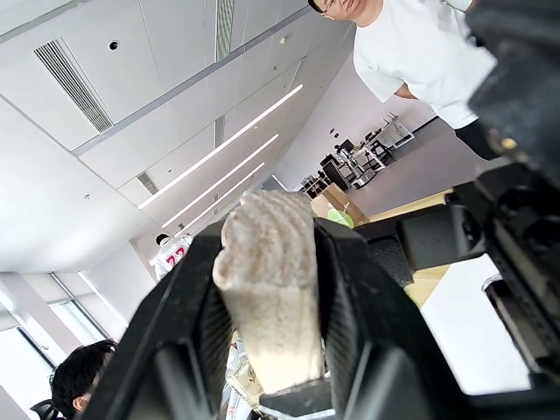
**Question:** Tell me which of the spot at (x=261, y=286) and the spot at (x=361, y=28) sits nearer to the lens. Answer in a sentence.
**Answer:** The spot at (x=261, y=286) sits closer.

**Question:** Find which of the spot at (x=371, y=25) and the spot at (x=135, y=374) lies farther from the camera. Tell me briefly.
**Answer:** the spot at (x=371, y=25)

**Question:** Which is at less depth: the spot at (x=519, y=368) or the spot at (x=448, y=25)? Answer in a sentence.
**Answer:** Pretty sure it's the spot at (x=519, y=368).

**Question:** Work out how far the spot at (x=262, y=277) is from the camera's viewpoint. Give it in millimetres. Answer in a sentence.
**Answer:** The camera is 62 millimetres from the spot at (x=262, y=277).

